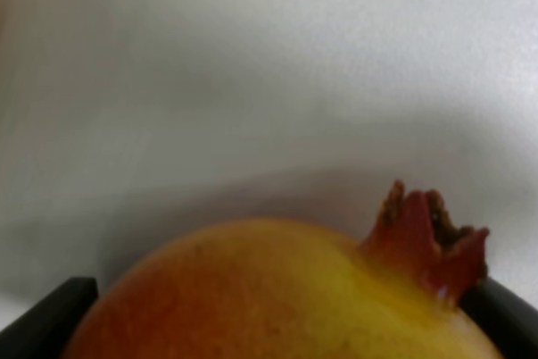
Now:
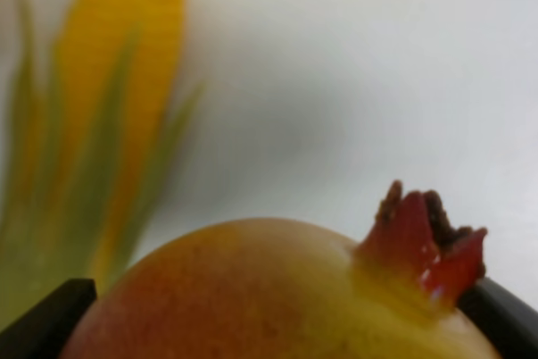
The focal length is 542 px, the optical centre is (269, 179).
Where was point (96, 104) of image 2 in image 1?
out of view
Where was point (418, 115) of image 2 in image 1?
[428, 36]
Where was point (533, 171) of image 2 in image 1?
out of view
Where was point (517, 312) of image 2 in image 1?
on the gripper
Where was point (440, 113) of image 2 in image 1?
[470, 34]
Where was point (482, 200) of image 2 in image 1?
[524, 195]
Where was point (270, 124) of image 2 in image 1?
[135, 44]
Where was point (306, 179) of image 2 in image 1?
[210, 149]
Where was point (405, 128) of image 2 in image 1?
[399, 61]
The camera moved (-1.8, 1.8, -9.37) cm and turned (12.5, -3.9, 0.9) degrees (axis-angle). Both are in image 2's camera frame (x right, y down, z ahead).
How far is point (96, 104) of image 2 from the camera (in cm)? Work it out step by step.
Same point in image 1: out of view, so can't triangulate
Depth ≈ 19.5 cm
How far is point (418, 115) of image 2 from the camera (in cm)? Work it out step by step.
Same point in image 1: (428, 36)
Lens distortion: small
With the camera's turn undone = (428, 36) rotated by (-12.5, 3.9, -0.9) degrees = (462, 153)
Shift in x = 462 - 418 = 44 px
Pixels from centre = 462 - 269 = 193 px
Depth = (focal length · move right - pixels from centre · move ahead) / shift = (542 · (-1.8) - 193 · (-9.37)) / 44 = (-975.6 - (-1808.41)) / 44 = 832.81 / 44 = 18.9 cm
